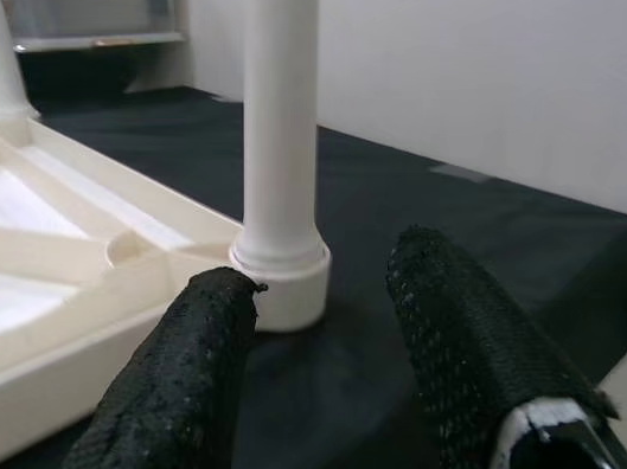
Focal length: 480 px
<question>depth of the point at (123, 284)
Give it in mm.</question>
<answer>214</answer>
<question>Of the point at (218, 327) and the point at (115, 186), which lies nearer to the camera?</question>
<answer>point at (218, 327)</answer>
<question>The point at (283, 331) and the point at (218, 327): distance, in mm?</question>
<answer>183</answer>
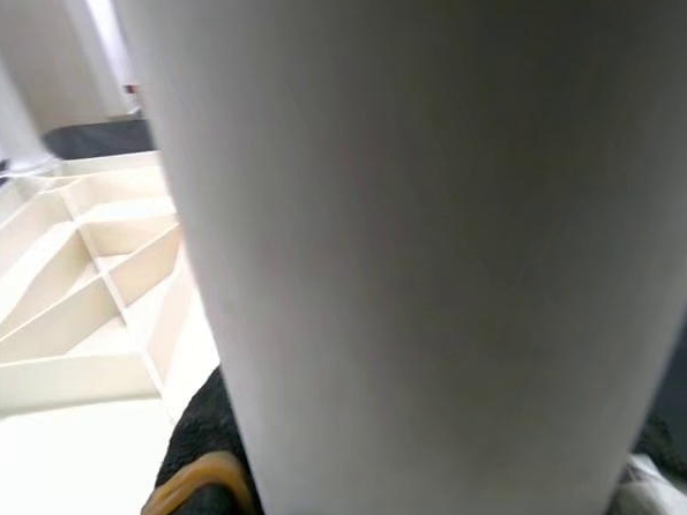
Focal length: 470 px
<question>depth of the point at (13, 491)
Give it in mm.</question>
<answer>225</answer>
<question>Of the point at (94, 192) and the point at (539, 322), which lies nearer to the camera?</question>
<answer>point at (539, 322)</answer>
<question>The point at (543, 450) and the point at (94, 192): distance, in mm?</question>
<answer>481</answer>
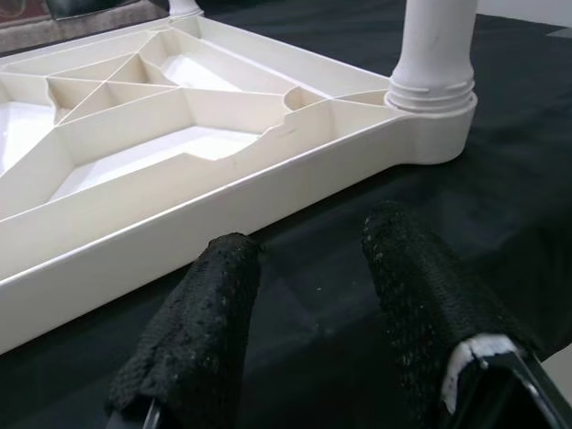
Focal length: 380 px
<question>depth of the point at (256, 272)
Give it in mm.</question>
<answer>91</answer>
<question>Of the point at (426, 7) and the point at (408, 218), which lies nearer to the camera?</question>
<answer>point at (408, 218)</answer>
<question>The point at (558, 133) and the point at (153, 198): distance, in mm?</question>
<answer>258</answer>
